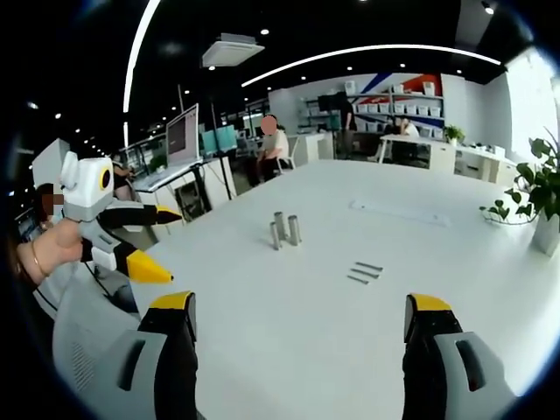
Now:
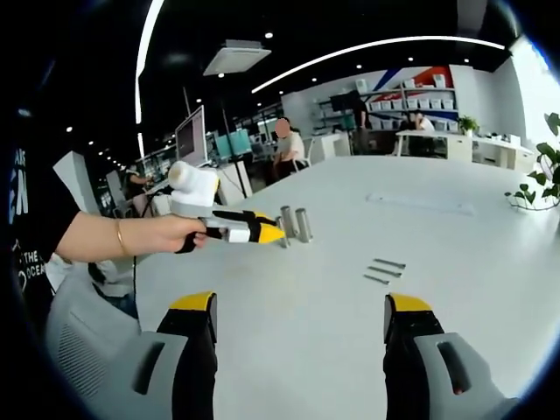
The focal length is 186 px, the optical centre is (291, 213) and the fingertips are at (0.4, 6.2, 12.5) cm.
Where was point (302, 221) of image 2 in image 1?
[293, 227]
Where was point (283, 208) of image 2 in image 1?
[277, 214]
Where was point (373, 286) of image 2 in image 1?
[355, 286]
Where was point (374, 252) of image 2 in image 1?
[355, 256]
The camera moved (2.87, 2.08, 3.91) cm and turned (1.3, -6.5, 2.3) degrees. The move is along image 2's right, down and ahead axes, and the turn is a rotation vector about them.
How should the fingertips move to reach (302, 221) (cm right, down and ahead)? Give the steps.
In image 1: (293, 227)
Lens distortion: small
Without the rotation = (293, 227) rotated by (-1.3, 6.5, -2.3) degrees = (315, 231)
Parallax in x = 315 − 302 = 13 px
Pixels from centre = 315 − 291 = 24 px
Depth = (focal length × move right − pixels from centre × move ahead) ÷ parallax = (186 × 2.87 − 24 × 3.91) ÷ 13 = (533.82 − 93.84) ÷ 13 = 439.98 ÷ 13 = 33.8 cm
Right of the camera = (x − centre x) × depth ÷ focal length = (302 − 291) × 33.8 ÷ 186 = 2.0 cm
Down from the camera = (y − centre y) × depth ÷ focal length = (221 − 213) × 33.8 ÷ 186 = 1.5 cm
From the fingertips = (right, down, depth) − fingertips = (2.0, 1.5, 33.8) − (0.4, 6.2, 12.5) = (1.6, -4.7, 21.3) cm
Between the fingers? no
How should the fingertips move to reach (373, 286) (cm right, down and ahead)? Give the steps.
In image 1: (355, 286)
Lens distortion: too large to triangulate
Estimated depth ≈ 22.0 cm
Right of the camera ≈ 11.0 cm
Down from the camera ≈ 9.8 cm
From the fingertips = (right, down, depth) − fingertips = (11.0, 9.8, 22.0) − (0.4, 6.2, 12.5) = (10.6, 3.6, 9.5) cm
Between the fingers? no
